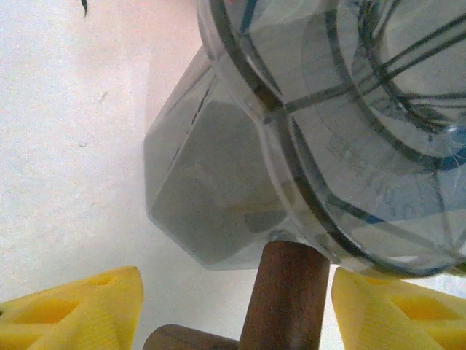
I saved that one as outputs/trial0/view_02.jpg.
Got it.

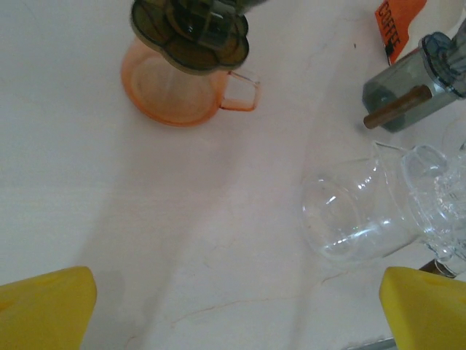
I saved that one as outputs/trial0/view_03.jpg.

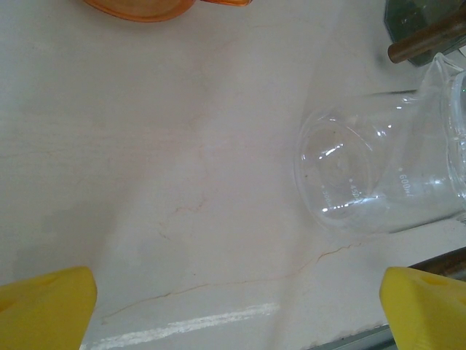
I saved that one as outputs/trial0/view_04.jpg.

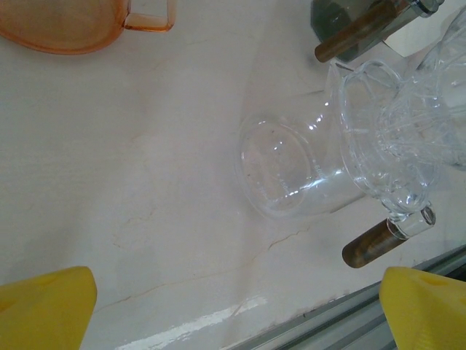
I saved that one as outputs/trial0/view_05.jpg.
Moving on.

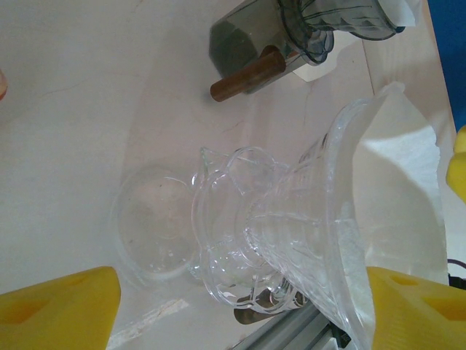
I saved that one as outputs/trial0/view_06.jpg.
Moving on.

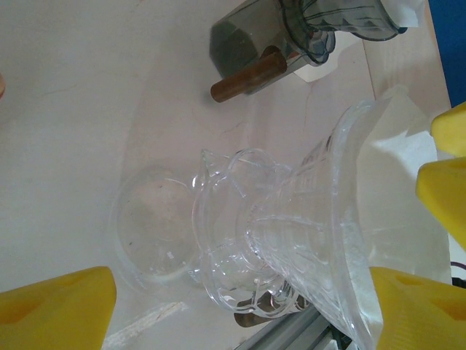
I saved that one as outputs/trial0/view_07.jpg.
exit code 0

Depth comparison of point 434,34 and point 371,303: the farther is point 434,34.
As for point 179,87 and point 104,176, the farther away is point 179,87.
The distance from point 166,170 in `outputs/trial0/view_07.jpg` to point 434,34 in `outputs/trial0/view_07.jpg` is 656 mm.
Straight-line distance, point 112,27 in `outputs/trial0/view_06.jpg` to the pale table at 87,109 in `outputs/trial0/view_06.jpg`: 81 mm.
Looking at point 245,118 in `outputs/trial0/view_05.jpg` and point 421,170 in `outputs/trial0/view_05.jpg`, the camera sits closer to point 421,170 in `outputs/trial0/view_05.jpg`.
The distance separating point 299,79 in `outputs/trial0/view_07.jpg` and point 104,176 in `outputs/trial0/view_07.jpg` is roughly 332 mm.
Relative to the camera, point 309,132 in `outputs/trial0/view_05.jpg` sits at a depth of 302 mm.
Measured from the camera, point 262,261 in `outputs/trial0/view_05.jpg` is 243 mm away.
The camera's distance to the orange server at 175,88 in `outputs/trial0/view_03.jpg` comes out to 296 mm.
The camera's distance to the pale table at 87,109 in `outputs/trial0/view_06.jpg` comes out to 223 mm.
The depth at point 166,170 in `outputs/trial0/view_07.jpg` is 259 mm.
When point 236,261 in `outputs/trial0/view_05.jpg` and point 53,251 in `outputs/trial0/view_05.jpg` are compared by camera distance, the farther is point 236,261 in `outputs/trial0/view_05.jpg`.
